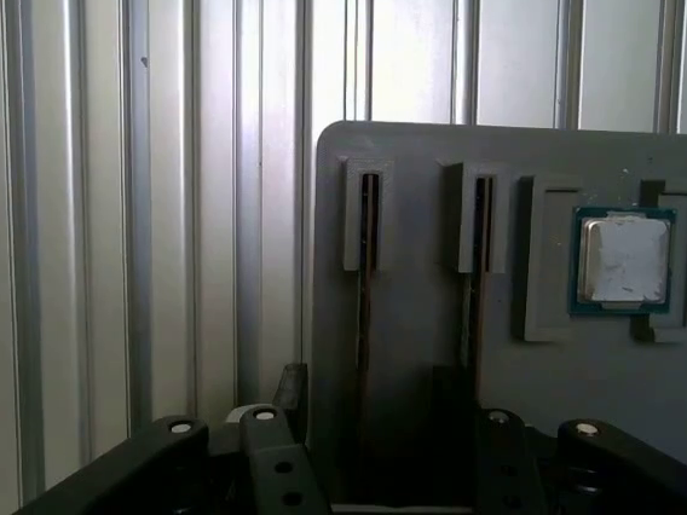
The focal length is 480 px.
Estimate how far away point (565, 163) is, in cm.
16.8
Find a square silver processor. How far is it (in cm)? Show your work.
Location: (624, 248)
Edges: (621, 306), (627, 214)
Span in the image = sqrt((627 - 621)**2 + (306 - 214)**2) = 92 px
Physical span ~ 3.2 cm
Distance from the camera = focal length * physical span / span in the image = 480 * 3.2 / 92 = 16.7 cm
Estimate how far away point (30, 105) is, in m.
0.168
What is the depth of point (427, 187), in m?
0.166
